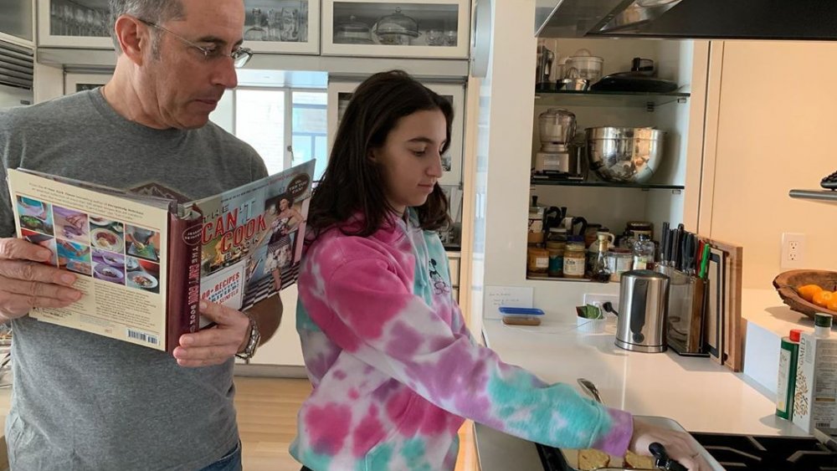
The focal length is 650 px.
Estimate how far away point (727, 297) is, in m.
1.553
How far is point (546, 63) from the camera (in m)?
2.047
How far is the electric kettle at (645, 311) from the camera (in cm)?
171.2
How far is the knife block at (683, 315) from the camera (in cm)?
170.5
